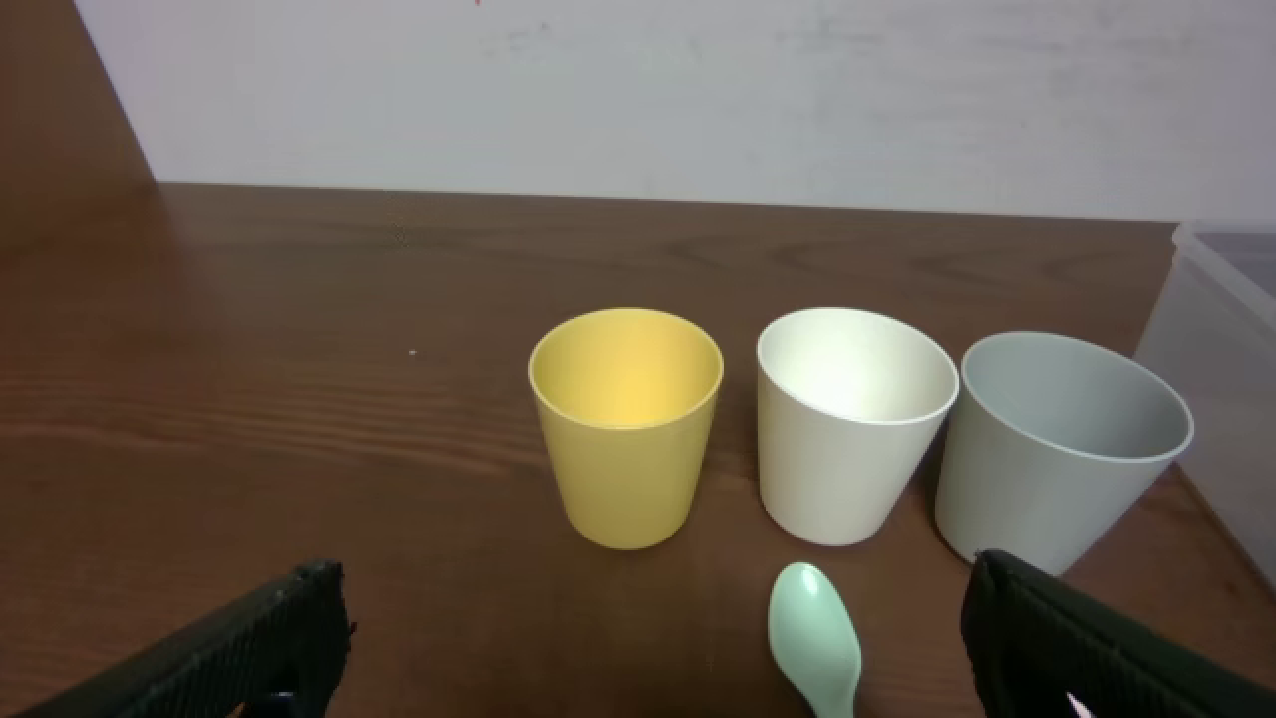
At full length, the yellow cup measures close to 0.100 metres.
